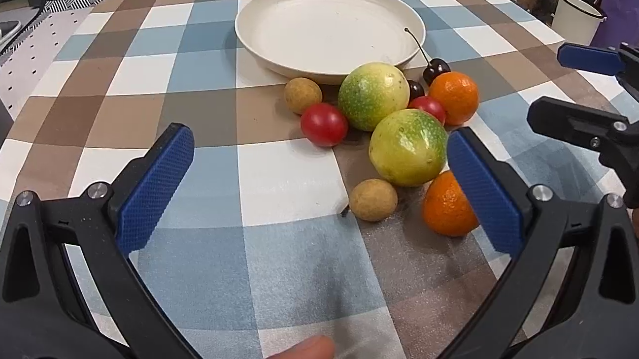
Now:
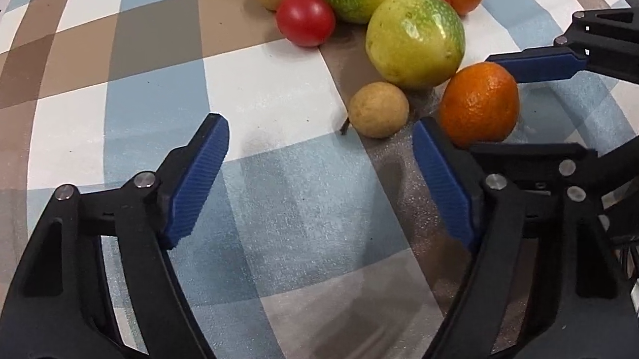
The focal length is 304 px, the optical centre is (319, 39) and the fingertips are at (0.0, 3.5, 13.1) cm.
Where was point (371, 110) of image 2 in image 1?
[365, 200]
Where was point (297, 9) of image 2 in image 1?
[318, 116]
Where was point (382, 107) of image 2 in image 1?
[374, 198]
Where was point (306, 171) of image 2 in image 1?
[311, 241]
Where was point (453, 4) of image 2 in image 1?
[447, 117]
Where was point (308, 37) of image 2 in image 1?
[325, 140]
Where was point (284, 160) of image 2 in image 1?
[294, 230]
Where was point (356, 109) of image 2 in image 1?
[355, 198]
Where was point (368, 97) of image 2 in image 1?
[365, 189]
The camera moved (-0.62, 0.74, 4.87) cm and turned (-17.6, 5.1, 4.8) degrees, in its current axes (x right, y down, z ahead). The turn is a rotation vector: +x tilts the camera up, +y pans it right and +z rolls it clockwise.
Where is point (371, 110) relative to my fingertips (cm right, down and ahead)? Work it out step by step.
In image 1: (365, 200)
Lens distortion: too large to triangulate
Estimated depth ≈ 14.1 cm
Right of the camera = (x - centre x) · depth / focal length = (371 - 319) · 14.1 / 304 = 2.4 cm
Down from the camera = (y - centre y) · depth / focal length = (110 - 39) · 14.1 / 304 = 3.3 cm
From the fingertips = (right, down, depth) - fingertips = (2.4, 3.3, 14.1) - (0.0, 3.5, 13.1) = (2.4, -0.2, 1.0) cm
Would the fingertips close on that exact spot? maybe
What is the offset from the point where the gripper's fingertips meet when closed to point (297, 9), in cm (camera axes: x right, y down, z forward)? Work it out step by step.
In image 1: (318, 116)
Lens distortion: too large to triangulate
Estimated depth ≈ 18.3 cm
Right of the camera = (x - centre x) · depth / focal length = (297 - 319) · 18.3 / 304 = -1.3 cm
Down from the camera = (y - centre y) · depth / focal length = (9 - 39) · 18.3 / 304 = -1.8 cm
From the fingertips = (right, down, depth) - fingertips = (-1.3, -1.8, 18.3) - (0.0, 3.5, 13.1) = (-1.3, -5.3, 5.2) cm
Would the fingertips close on that exact spot? no
